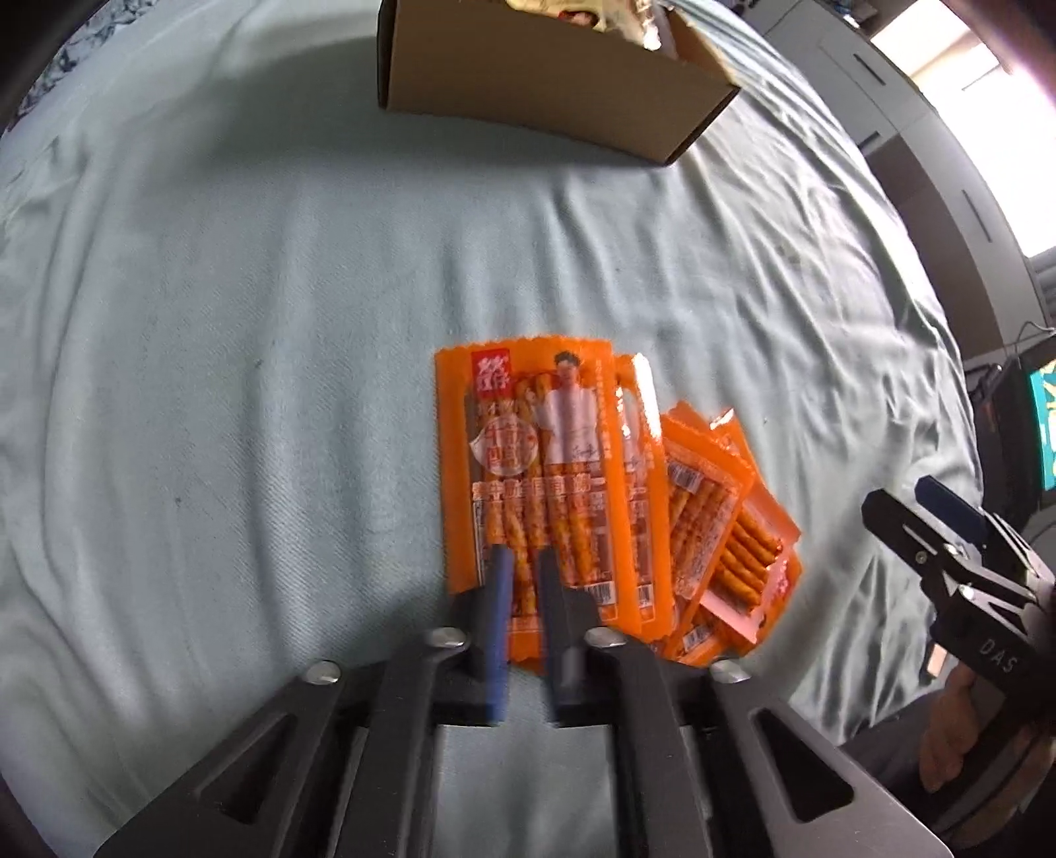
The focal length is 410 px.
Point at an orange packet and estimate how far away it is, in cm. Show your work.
Location: (526, 412)
Endpoints: (443, 507), (625, 489)
Apparent size = sqrt((625 - 443)^2 + (507 - 489)^2) = 183 px
Real size: about 6.1 cm
Distance from the camera = focal length * real size / apparent size = 410 * 6.1 / 183 = 13.7 cm
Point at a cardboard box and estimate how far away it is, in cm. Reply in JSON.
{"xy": [628, 108], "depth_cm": 15.1}
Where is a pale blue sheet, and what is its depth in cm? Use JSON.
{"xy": [239, 260], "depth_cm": 12.4}
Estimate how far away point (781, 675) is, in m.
0.175
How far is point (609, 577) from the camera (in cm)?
12.7
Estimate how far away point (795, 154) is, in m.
0.251
